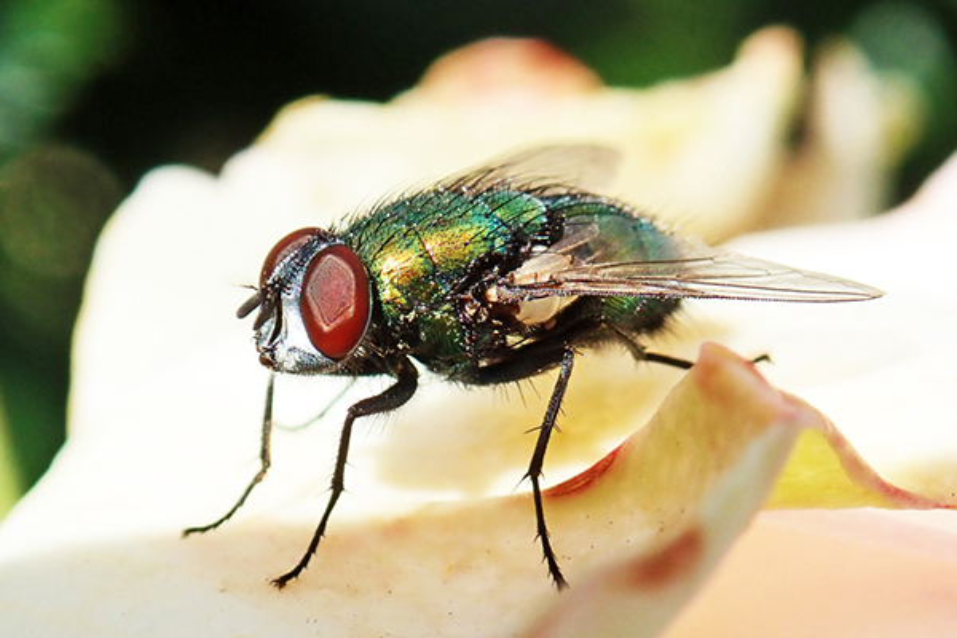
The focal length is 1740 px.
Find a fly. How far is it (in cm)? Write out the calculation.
Position in the image: (490, 295)
Opposite edges: (255, 338), (878, 291)
Apparent size = √((878 − 255)² + (338 − 291)²) = 625 px
Actual size ≈ 1.1 cm
Depth = focal length × actual size / apparent size = 1740 × 1.1 / 625 = 3.1 cm
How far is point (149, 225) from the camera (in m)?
0.037
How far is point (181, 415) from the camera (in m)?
0.032
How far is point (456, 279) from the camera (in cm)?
3.2
